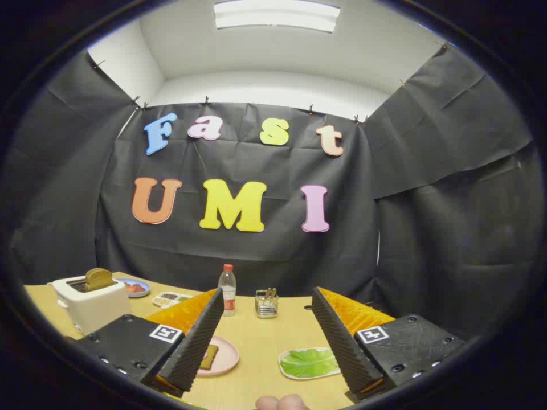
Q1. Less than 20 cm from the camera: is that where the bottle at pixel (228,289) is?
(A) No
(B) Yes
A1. (A)

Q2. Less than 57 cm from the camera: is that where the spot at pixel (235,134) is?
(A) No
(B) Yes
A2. (A)

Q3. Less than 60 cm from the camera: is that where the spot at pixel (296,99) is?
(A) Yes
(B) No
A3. (B)

